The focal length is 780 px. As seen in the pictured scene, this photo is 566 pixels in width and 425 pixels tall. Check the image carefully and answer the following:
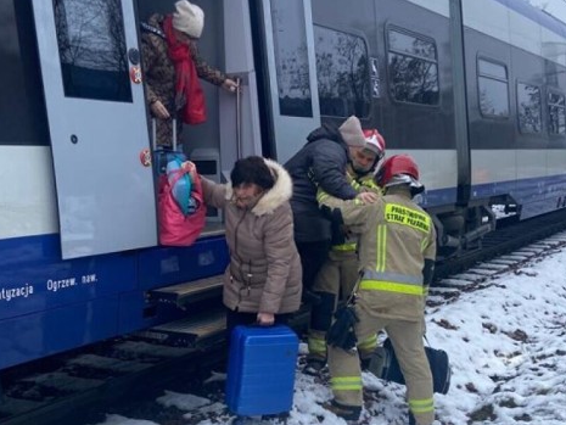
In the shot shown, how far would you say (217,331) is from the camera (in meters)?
4.74

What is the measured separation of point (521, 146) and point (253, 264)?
770cm

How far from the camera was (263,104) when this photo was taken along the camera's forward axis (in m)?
5.75

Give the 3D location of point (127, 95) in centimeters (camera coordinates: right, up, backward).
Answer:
(-91, 68, -449)

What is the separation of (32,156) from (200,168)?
252 cm

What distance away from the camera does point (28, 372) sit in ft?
17.7

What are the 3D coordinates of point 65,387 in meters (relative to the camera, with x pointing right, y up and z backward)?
(-1.45, -1.17, -5.13)

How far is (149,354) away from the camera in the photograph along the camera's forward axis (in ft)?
19.3

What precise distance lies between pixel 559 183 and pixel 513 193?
9.35 ft

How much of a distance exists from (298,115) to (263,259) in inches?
71.1

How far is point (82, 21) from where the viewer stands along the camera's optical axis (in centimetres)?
426

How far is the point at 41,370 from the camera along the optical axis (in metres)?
5.42

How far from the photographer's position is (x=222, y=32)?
6019 millimetres

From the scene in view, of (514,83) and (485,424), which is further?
(514,83)

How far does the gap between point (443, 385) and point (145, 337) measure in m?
2.26

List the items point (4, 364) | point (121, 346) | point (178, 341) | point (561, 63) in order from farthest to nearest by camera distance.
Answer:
point (561, 63), point (121, 346), point (178, 341), point (4, 364)

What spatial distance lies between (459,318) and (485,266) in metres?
3.59

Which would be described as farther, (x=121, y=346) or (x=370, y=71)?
(x=370, y=71)

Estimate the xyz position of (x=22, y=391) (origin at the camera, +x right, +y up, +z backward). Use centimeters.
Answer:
(-171, -117, -505)

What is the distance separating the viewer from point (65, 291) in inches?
161

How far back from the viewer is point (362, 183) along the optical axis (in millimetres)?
5493

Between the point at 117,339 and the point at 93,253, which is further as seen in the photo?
the point at 117,339

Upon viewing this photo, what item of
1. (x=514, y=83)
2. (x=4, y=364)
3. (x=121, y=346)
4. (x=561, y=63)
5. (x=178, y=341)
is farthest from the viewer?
(x=561, y=63)
